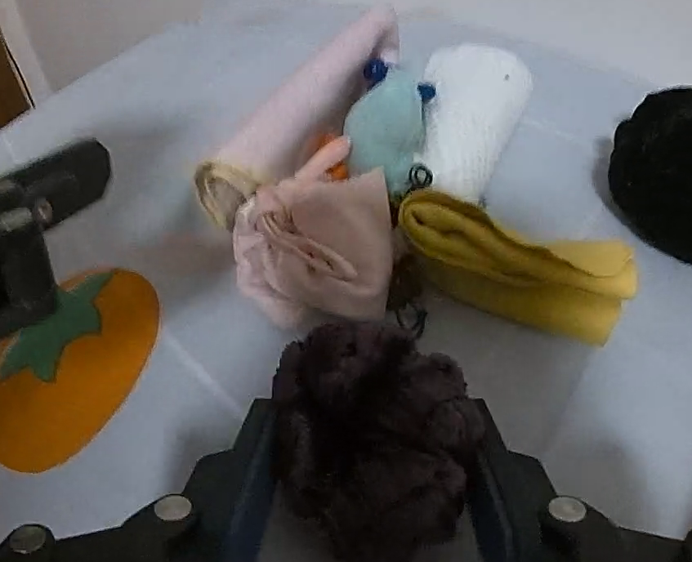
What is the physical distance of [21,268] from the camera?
8.1cm

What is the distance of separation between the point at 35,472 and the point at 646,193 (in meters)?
0.219

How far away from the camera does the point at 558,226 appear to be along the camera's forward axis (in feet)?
0.550

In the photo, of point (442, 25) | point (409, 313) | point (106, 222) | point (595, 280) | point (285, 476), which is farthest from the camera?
point (442, 25)

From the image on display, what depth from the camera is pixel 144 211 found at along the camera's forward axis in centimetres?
20.6

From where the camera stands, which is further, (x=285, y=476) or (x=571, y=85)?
(x=571, y=85)

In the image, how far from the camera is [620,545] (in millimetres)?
62

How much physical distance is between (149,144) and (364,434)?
20.5 cm

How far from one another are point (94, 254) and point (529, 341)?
17.0 cm

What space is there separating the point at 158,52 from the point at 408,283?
0.288 metres

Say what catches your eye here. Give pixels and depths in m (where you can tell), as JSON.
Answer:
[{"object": "dark purple fluffy scrunchie", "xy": [377, 375], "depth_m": 0.105}, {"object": "teal plush toy", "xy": [389, 126]}, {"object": "rolled white cloth", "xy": [479, 113]}, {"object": "folded yellow cloth", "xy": [524, 269], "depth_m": 0.127}, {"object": "pink drawstring pouch", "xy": [319, 252], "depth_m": 0.136}, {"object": "rolled pink cloth", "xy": [295, 105]}]

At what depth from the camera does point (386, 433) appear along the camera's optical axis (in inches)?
3.88

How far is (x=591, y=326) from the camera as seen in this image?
5.17 inches

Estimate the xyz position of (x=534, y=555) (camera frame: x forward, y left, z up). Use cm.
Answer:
(6.8, -3.0, -4.4)

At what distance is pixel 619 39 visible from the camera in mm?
231

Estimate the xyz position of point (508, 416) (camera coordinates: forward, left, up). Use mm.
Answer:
(123, -42, -35)

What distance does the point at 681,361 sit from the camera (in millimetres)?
126

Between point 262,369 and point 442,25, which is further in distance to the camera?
point 442,25
